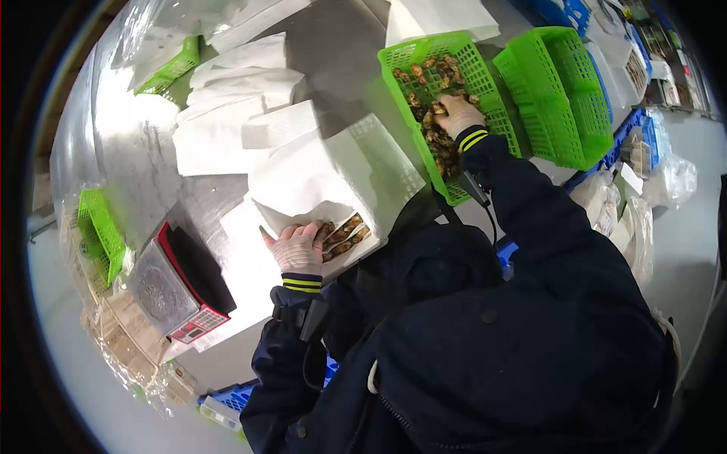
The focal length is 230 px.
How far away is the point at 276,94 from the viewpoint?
39.8 cm

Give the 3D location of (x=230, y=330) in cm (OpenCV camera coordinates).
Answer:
(-46.1, 31.8, 55.5)

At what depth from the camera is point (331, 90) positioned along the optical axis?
1.475ft

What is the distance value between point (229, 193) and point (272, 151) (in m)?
0.180

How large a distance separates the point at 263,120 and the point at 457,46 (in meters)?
0.476

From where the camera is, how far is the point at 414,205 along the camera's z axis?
1.725ft

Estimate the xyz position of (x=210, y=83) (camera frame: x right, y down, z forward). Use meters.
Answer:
(-0.414, -0.350, 0.369)

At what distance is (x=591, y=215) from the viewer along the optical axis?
109.8cm

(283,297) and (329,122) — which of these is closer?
(283,297)

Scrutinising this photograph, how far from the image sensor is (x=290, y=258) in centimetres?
36.8

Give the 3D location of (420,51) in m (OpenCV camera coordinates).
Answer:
(0.084, -0.373, 0.385)

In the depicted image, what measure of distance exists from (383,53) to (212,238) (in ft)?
1.917

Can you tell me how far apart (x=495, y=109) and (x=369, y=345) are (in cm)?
51.2

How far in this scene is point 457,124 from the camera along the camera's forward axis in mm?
390

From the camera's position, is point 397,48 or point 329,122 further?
point 329,122

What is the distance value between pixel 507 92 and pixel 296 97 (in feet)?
1.797

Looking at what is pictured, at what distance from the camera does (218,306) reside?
494 millimetres

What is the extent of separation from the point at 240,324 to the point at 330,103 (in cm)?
64.5

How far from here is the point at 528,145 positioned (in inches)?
20.88

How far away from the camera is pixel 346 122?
468 mm
